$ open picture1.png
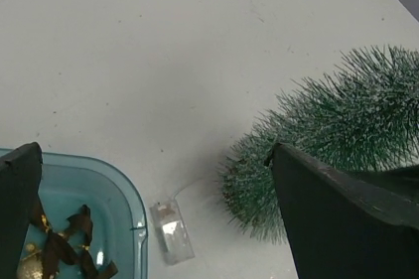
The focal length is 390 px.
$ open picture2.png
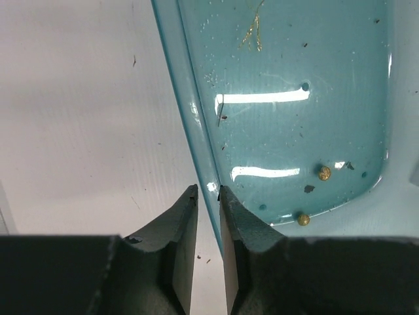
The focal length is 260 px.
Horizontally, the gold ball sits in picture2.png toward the right.
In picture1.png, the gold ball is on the left.
